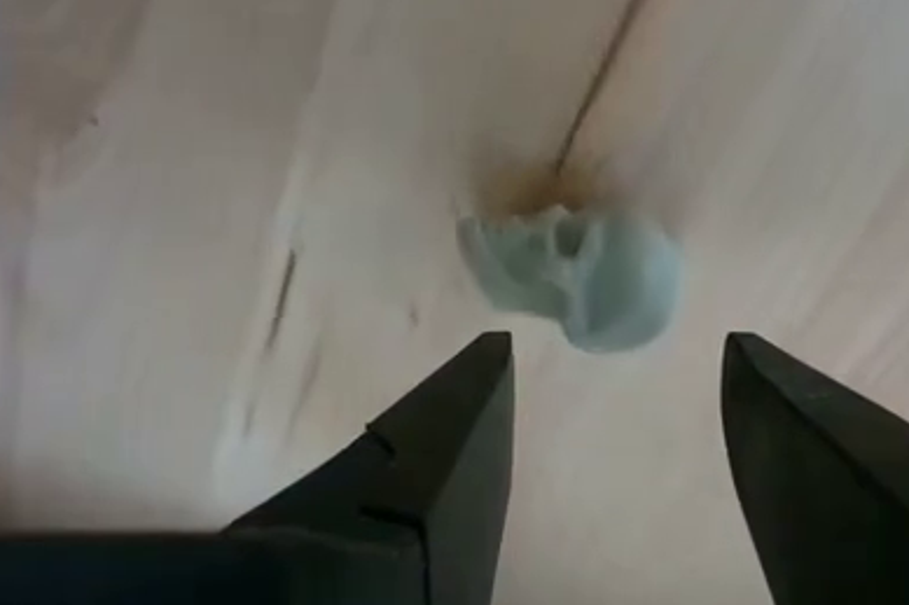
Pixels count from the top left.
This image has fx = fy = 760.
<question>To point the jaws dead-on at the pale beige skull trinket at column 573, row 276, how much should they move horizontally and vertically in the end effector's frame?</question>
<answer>left 0.3 inches, up 0.5 inches</answer>
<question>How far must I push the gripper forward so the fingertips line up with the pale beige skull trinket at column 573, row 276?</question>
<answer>0.3 inches</answer>
